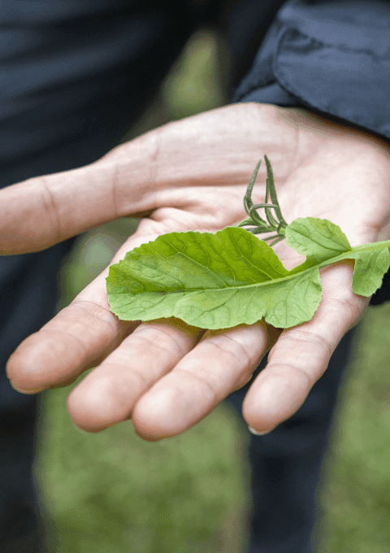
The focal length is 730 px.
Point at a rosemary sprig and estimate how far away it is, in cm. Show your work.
Pixel: (267, 207)
Edge pixels: (260, 159), (270, 245)
Size in the image = √((270 − 260)² + (245 − 159)²) = 87 px
Actual size ≈ 3.2 cm
Distance = focal length × actual size ÷ size in the image = 730 × 3.2 ÷ 87 = 26.9 cm
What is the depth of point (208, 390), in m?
0.234
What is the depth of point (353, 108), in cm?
31.4
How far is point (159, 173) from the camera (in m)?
0.318
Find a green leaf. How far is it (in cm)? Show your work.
Pixel: (211, 282)
Edge pixels: (107, 277), (320, 289)
Size in the image = √((320 − 107)² + (289 − 277)²) = 213 px
Actual size ≈ 7.5 cm
Distance = focal length × actual size ÷ size in the image = 730 × 7.5 ÷ 213 = 25.7 cm
